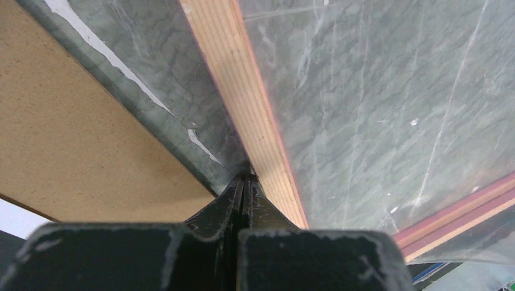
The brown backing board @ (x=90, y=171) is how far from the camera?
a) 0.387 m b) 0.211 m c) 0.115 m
c)
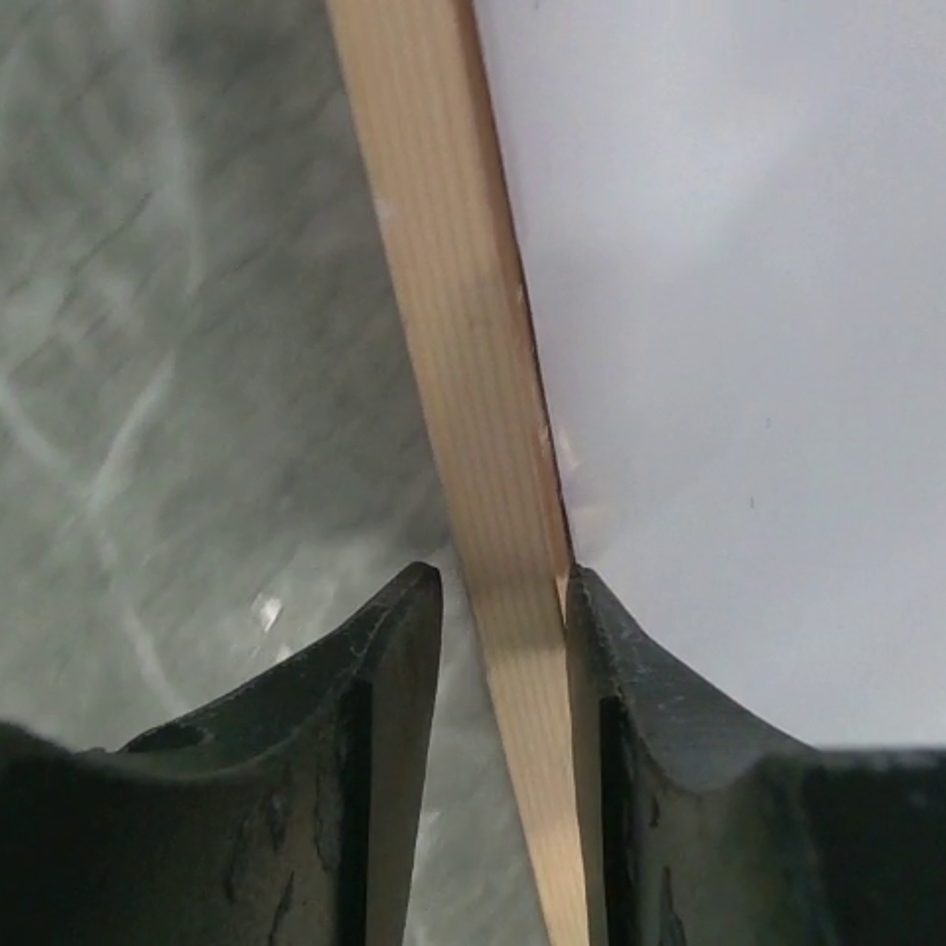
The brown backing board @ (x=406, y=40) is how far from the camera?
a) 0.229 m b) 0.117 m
b)
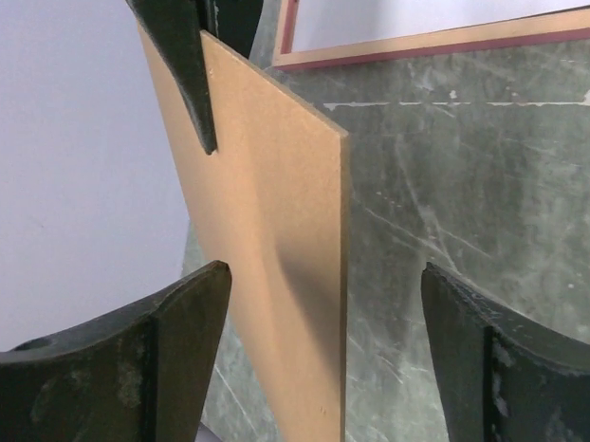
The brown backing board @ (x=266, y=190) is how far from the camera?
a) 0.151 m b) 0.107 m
a)
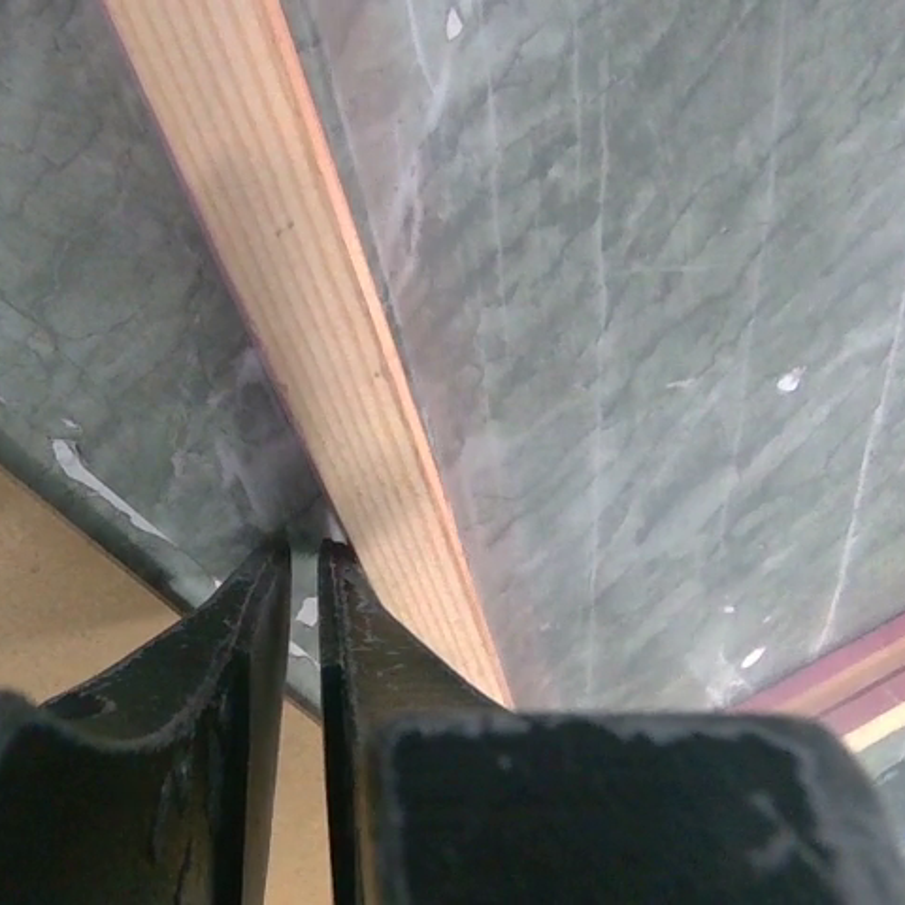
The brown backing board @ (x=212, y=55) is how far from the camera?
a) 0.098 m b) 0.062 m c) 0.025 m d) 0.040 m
a)
